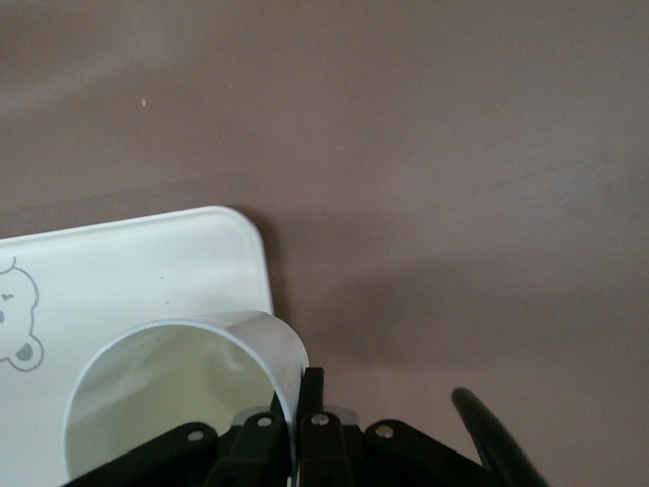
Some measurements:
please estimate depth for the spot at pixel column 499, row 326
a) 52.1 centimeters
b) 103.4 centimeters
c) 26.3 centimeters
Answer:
c
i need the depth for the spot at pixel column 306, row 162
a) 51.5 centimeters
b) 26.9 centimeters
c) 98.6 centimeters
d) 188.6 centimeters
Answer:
b
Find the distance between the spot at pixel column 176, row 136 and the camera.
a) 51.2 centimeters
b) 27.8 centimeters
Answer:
b
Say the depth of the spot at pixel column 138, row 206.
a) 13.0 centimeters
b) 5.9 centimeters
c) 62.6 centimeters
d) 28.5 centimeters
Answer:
d
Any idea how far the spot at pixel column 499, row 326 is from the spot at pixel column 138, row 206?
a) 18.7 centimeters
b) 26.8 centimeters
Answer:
b
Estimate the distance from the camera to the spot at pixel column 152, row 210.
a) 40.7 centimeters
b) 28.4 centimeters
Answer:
b
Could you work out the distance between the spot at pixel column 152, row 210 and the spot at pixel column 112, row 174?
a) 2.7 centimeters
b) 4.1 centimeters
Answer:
b
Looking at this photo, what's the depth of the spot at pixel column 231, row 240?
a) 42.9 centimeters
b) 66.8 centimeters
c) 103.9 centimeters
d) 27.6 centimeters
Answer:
d
